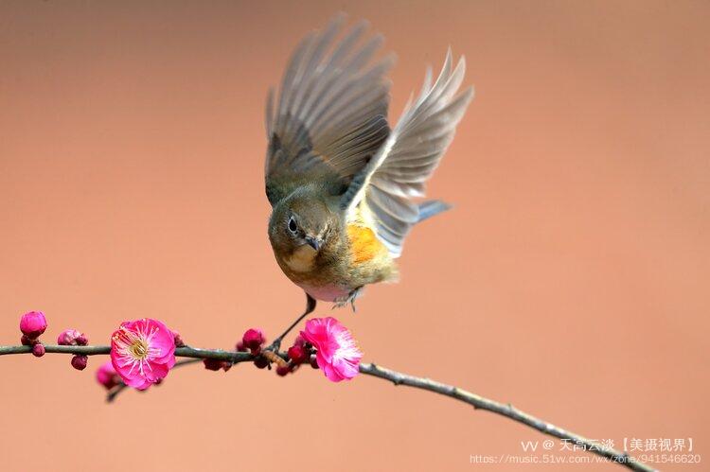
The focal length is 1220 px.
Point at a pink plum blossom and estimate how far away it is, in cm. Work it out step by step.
Position in the image: (142, 352)
Edge pixels: (134, 387), (150, 319)
Apparent size = √((150 − 134)² + (387 − 319)²) = 70 px
Actual size ≈ 2.1 cm
Distance = focal length × actual size ÷ apparent size = 1220 × 2.1 ÷ 70 = 36.6 cm
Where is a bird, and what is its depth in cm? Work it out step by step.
Position in the image: (352, 160)
Edge pixels: (312, 310), (375, 35)
Apparent size = √((375 − 312)² + (310 − 35)²) = 282 px
Actual size ≈ 10.8 cm
Distance = focal length × actual size ÷ apparent size = 1220 × 10.8 ÷ 282 = 46.7 cm
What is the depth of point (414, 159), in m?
0.465
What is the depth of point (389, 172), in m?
0.467
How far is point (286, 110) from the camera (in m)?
0.481
